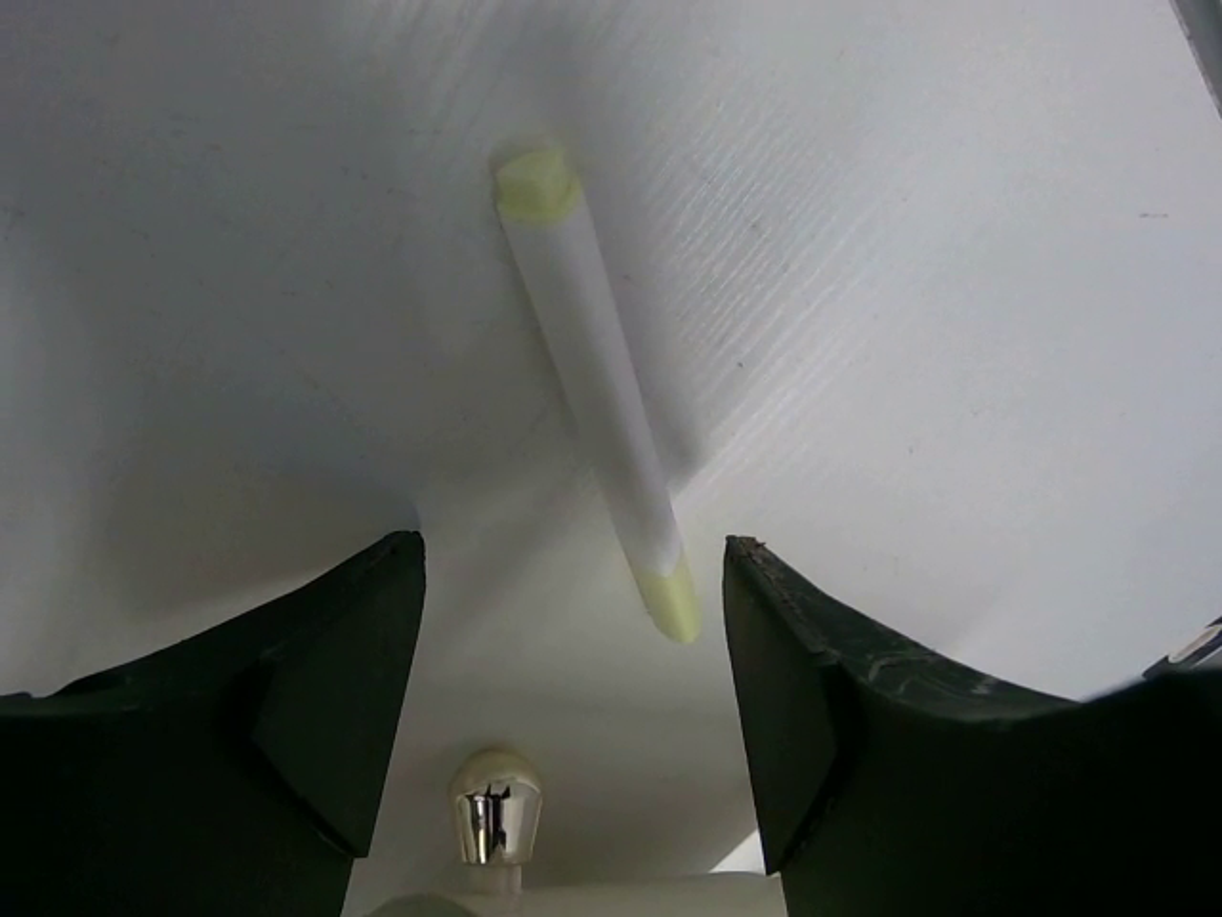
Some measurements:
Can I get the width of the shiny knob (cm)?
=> 2.4 cm.
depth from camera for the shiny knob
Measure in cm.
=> 20.2 cm.
